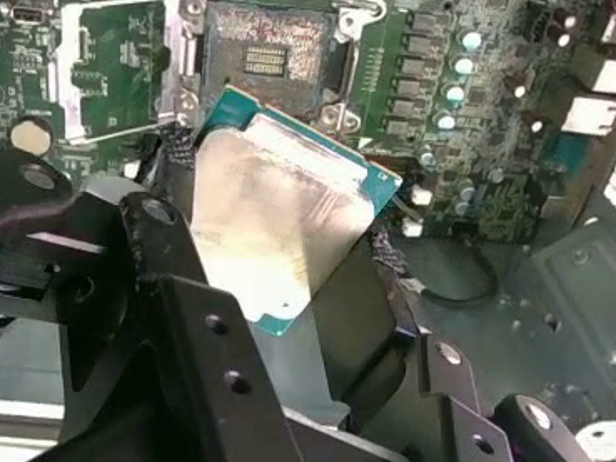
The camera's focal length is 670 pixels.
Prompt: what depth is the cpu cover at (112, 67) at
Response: 311 mm

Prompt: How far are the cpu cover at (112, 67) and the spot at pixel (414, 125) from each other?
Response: 151 mm

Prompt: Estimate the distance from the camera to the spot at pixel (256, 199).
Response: 144 mm

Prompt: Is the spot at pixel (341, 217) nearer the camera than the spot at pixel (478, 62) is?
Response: yes

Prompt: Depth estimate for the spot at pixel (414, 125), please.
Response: 342 mm

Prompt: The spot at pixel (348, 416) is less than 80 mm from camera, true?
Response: no

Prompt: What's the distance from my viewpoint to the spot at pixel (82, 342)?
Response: 104 mm

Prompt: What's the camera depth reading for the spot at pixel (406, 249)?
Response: 371 mm

